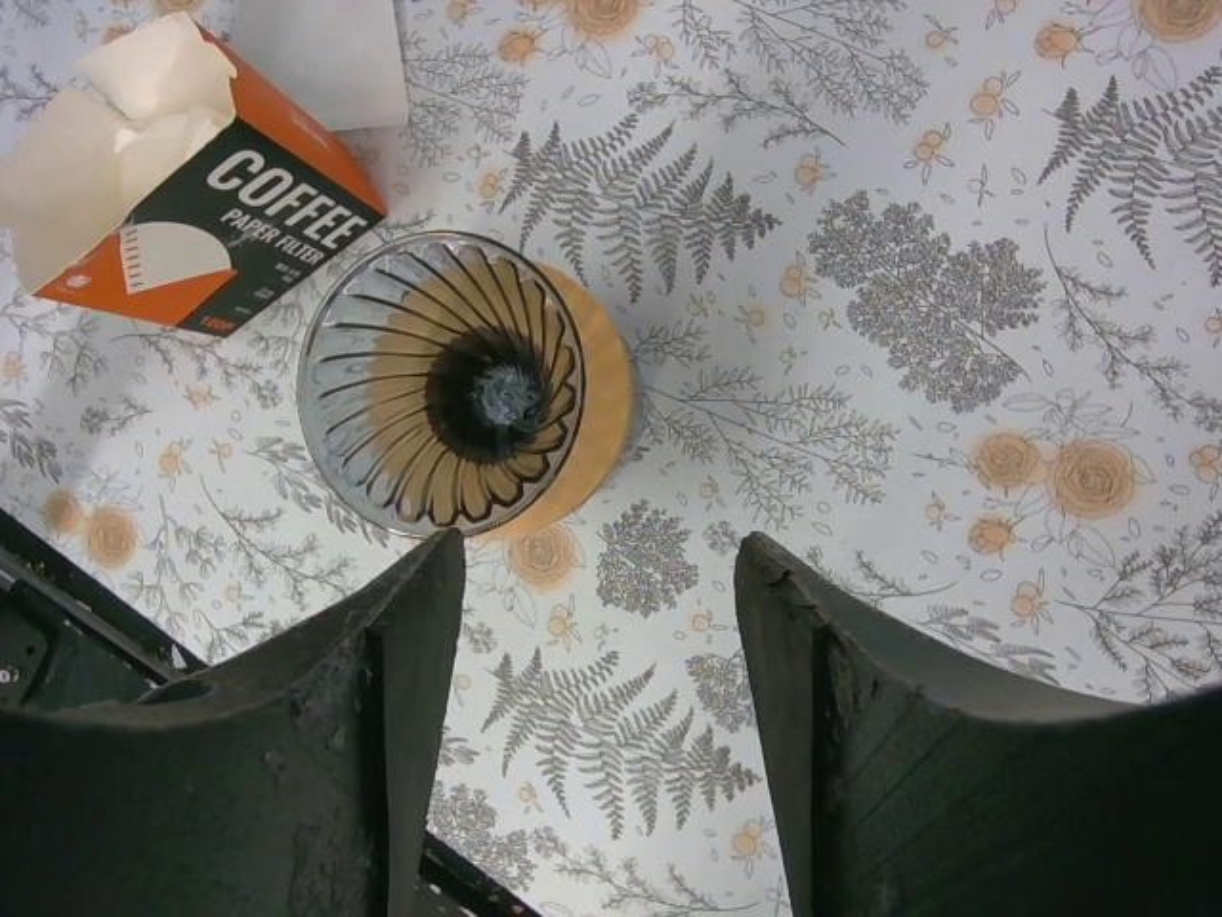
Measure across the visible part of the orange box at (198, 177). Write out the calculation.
True size ≈ 14.2 cm
Edge pixels: (92, 308), (272, 88)
Size in pixels = √((272 − 92)² + (308 − 88)²) = 284 px
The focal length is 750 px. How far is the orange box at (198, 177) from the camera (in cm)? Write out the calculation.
Distance from the camera = focal length × true size ÷ size in pixels = 750 × 14.2 ÷ 284 = 37.5 cm
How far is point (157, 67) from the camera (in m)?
0.335
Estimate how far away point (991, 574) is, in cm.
38.0
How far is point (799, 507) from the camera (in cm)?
39.9
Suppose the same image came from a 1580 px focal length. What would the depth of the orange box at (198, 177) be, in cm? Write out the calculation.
Distance from the camera = focal length × true size ÷ size in pixels = 1580 × 14.2 ÷ 284 = 79.0 cm
